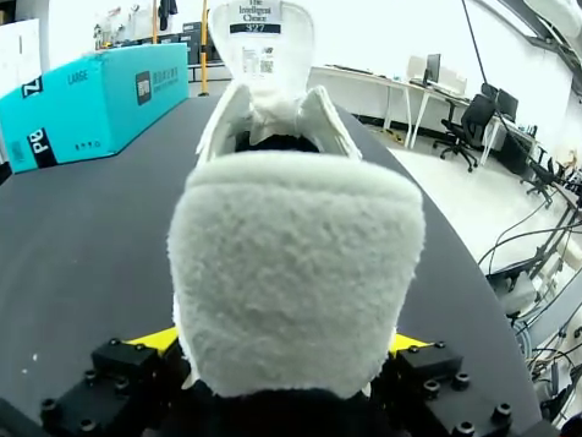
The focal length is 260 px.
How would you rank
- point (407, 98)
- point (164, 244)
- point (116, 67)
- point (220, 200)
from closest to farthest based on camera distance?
1. point (220, 200)
2. point (164, 244)
3. point (116, 67)
4. point (407, 98)

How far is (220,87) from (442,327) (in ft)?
10.552

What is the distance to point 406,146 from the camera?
2.724 metres

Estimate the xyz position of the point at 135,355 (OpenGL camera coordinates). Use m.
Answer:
(-0.049, -0.043, -0.062)

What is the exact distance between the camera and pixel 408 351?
7.2 centimetres

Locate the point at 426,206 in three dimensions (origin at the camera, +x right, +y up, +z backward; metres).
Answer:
(0.151, 0.016, -0.259)

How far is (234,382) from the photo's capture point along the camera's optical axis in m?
0.058

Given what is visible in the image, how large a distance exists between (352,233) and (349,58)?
333.4 cm

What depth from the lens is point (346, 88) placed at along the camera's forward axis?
292.9cm

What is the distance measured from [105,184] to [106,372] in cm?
26.0

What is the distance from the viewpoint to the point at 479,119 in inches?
87.11

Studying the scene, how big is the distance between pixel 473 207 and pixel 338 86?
212.5 cm

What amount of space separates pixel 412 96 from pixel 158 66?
3.317 meters

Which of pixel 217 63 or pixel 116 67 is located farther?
pixel 217 63

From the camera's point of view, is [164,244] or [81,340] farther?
[164,244]

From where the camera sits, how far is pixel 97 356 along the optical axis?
0.055 meters

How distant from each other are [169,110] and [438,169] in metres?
2.623

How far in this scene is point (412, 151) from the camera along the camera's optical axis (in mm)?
2659

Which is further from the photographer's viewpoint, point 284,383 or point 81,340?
point 81,340

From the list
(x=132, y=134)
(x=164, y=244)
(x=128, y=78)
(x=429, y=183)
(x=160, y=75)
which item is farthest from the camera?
(x=429, y=183)

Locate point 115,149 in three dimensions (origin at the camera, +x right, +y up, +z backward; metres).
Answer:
(-0.250, 0.104, -0.299)

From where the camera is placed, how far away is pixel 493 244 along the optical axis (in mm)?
1470

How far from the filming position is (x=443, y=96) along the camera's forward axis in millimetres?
2401
